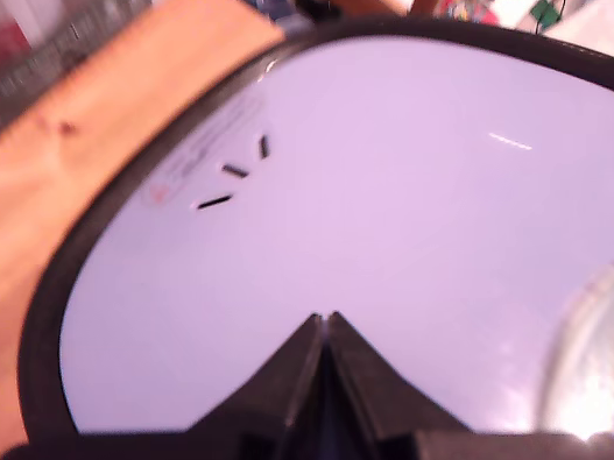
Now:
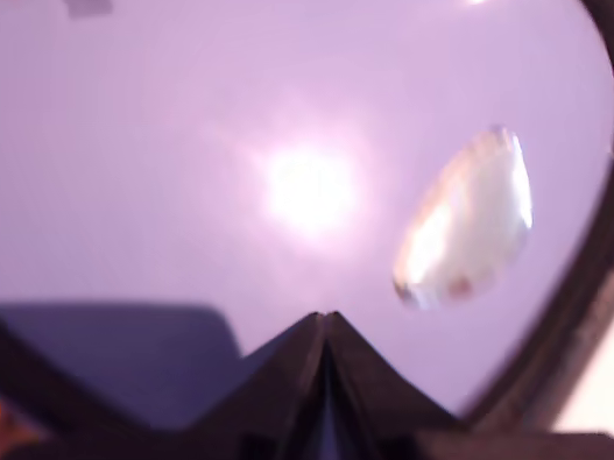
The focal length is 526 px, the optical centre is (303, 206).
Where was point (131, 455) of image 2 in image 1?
on the gripper
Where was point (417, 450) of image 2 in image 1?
on the gripper
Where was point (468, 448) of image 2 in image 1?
on the gripper
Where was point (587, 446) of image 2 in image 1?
on the gripper
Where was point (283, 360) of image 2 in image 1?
on the gripper
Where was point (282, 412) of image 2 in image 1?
on the gripper
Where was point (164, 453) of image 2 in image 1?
on the gripper
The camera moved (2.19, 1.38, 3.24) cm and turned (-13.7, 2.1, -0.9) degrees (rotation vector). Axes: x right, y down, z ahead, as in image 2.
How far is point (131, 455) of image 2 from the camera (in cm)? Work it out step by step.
Match in image 1: it moves with the camera, so can't triangulate
Estimated depth ≈ 5.6 cm
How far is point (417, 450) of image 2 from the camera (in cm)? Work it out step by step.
Match in image 1: it moves with the camera, so can't triangulate
Estimated depth ≈ 5.6 cm
